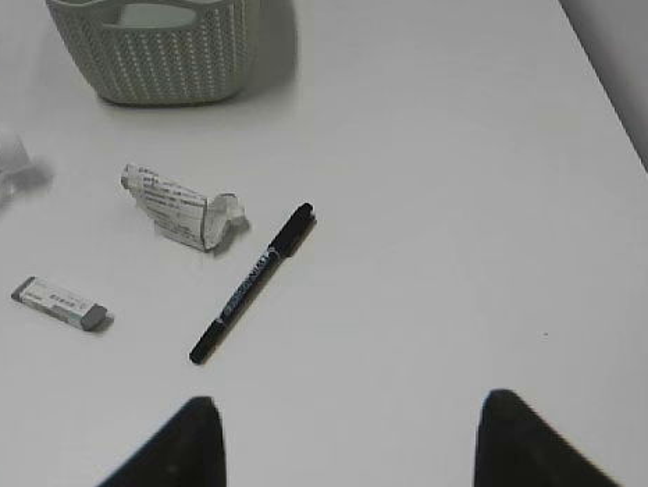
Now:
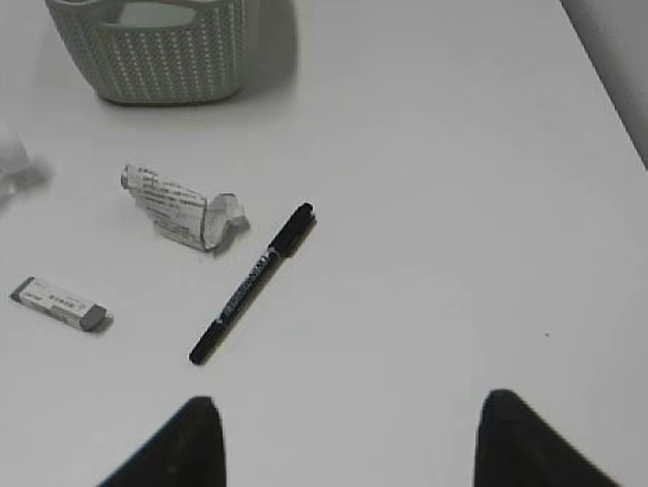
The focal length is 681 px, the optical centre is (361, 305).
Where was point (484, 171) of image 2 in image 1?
[484, 172]
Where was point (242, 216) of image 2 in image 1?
[242, 216]
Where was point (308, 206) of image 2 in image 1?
[307, 206]
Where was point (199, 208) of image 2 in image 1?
[199, 208]
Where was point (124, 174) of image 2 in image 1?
[124, 174]
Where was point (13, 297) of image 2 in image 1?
[14, 296]
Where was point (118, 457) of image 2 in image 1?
[119, 456]
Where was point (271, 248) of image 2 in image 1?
[271, 248]
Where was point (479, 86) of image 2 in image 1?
[478, 87]
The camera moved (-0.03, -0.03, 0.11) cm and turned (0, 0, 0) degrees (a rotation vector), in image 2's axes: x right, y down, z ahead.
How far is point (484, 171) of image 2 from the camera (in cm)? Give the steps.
Same point in image 1: (484, 172)
Lens distortion: small
Without the rotation = (484, 172) rotated by (0, 0, 0) degrees = (484, 172)
Parallax in y = 172 - 171 = 1 px, too small to triangulate
Depth by eye ≈ 49.7 cm
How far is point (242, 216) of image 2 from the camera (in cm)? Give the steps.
Same point in image 1: (242, 216)
Lens distortion: small
Without the rotation = (242, 216) rotated by (0, 0, 0) degrees = (242, 216)
Parallax in x = 242 - 242 = 0 px, too small to triangulate
Depth by eye ≈ 45.2 cm
